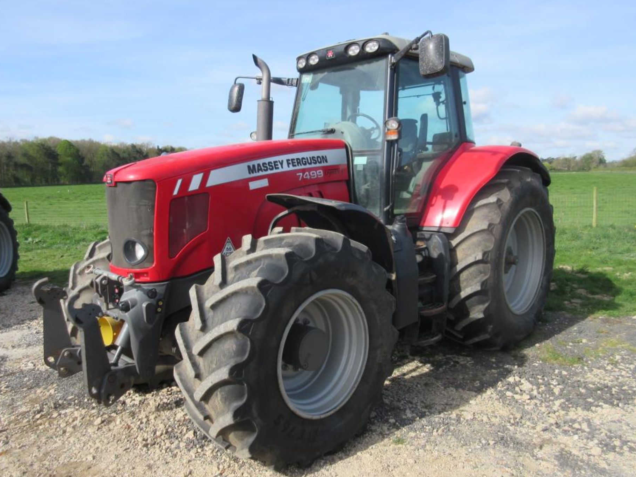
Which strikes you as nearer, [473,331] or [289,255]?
[289,255]

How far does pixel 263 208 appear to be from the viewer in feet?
11.3

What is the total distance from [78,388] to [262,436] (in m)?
1.96

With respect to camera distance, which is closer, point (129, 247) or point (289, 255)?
point (289, 255)

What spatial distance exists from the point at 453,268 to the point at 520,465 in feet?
5.31

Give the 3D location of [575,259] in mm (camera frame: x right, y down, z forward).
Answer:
(3969, 328, 8182)

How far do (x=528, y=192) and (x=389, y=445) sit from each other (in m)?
2.61

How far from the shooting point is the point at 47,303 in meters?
3.28

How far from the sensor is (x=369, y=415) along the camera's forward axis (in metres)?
3.03

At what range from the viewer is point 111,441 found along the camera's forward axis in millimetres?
3074

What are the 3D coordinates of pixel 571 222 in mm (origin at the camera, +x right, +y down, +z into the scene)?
(6992, -444, 14634)

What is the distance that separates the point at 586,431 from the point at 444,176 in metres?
2.15

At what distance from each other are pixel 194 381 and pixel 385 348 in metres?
1.14

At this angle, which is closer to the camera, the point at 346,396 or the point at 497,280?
the point at 346,396

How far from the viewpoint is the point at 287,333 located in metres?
2.76

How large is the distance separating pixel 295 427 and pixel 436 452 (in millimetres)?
800

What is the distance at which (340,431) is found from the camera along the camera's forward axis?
2.85 m

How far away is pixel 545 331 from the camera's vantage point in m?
4.86

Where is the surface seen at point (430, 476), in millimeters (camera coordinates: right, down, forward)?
(560, 1183, 2639)

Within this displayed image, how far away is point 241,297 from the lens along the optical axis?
250 cm

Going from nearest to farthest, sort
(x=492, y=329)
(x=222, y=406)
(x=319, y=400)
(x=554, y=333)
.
(x=222, y=406) < (x=319, y=400) < (x=492, y=329) < (x=554, y=333)

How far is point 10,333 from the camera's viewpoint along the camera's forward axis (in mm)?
5337

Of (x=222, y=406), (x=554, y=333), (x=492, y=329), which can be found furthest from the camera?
(x=554, y=333)
